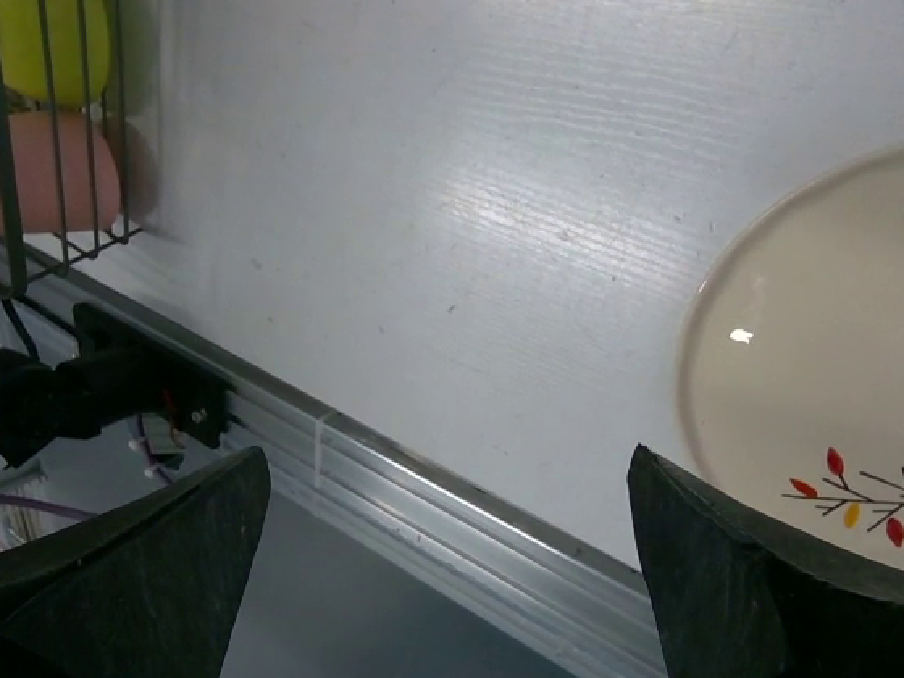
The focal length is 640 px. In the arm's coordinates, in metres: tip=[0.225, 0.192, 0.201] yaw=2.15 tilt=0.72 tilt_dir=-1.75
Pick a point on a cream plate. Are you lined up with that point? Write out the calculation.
Cream plate: at (827, 375)
Going straight down, the gripper lands at: (681, 287)
Offset right in the image ≈ 0.067 m
Offset up in the image ≈ -0.029 m
Image right, in the arm's axes = (cos(yaw), sin(yaw)) = (cos(2.15), sin(2.15)) = (-0.547, 0.837)
Image up, in the arm's axes = (-sin(yaw), cos(yaw)) = (-0.837, -0.547)
Move = offset right × image right + offset up × image up = 0.067 × (-0.547, 0.837) + (-0.029) × (-0.837, -0.547) = (-0.012, 0.072) m
New position = tip + move = (0.225, 0.192) + (-0.012, 0.072) = (0.213, 0.264) m
Distance to move = √((-0.012)² + 0.072²) = 0.073 m
Lined up (within 0.02 m)? 0.073 ≥ 0.02, so no
